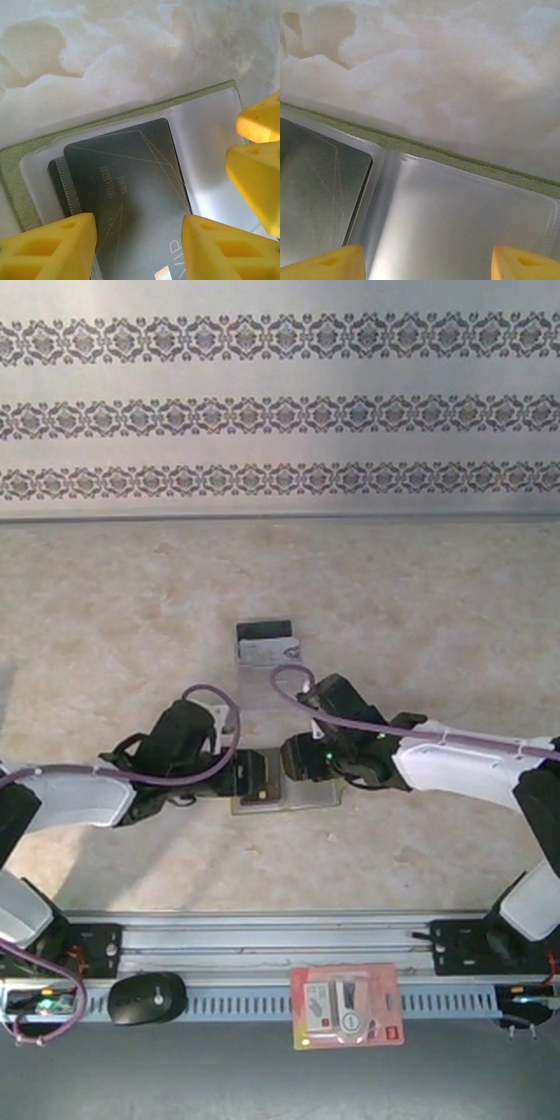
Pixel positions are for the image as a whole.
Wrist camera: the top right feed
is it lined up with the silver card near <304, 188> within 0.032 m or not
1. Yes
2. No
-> 2.
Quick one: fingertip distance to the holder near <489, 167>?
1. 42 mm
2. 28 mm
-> 1.
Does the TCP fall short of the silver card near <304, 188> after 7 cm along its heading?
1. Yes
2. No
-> 2.
